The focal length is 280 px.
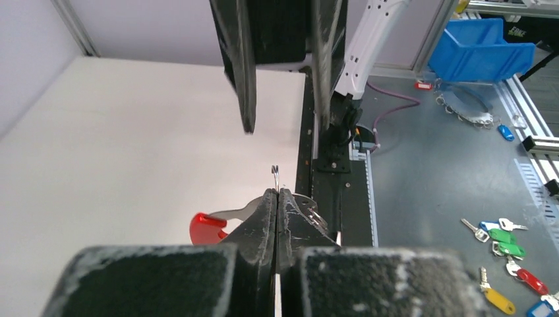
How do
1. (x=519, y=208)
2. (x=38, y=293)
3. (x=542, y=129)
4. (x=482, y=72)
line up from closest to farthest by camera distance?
(x=38, y=293) → (x=519, y=208) → (x=542, y=129) → (x=482, y=72)

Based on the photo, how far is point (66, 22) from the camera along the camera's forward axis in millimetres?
817

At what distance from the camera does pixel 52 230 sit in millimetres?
538

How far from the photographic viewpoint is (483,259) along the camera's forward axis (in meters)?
0.512

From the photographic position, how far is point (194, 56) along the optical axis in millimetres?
890

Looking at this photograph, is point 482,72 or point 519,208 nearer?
point 519,208

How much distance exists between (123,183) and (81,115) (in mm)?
266

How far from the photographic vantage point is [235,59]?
5.91 inches

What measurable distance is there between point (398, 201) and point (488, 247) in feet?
0.580

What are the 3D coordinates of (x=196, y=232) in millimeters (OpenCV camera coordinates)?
(-52, 45, 175)

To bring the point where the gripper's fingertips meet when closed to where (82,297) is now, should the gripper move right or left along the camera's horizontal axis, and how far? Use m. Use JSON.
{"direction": "left", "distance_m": 0.020}

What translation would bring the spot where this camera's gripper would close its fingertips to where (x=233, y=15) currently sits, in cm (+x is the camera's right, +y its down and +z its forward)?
(-2.4, -9.4, 0.0)

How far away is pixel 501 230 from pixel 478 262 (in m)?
0.090

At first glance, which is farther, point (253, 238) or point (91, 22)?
point (91, 22)

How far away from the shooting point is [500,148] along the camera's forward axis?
66.8cm

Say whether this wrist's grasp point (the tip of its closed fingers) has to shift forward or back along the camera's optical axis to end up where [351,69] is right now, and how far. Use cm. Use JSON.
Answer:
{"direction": "forward", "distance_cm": 36.9}

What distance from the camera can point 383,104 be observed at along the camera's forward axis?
751 millimetres

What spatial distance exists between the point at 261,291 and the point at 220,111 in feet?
2.326

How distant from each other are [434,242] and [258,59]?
501mm

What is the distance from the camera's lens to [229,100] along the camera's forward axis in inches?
29.74

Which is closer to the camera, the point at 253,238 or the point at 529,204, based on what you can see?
the point at 253,238

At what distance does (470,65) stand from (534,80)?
206.8 cm

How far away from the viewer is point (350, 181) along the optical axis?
1.988 feet

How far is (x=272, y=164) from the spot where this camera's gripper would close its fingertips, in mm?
488

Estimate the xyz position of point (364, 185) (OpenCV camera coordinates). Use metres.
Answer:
(0.176, 0.055, 0.601)

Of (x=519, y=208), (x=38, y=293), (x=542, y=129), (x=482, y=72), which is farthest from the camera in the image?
(x=482, y=72)

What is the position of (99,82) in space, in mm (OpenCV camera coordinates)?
(-514, -219, 794)
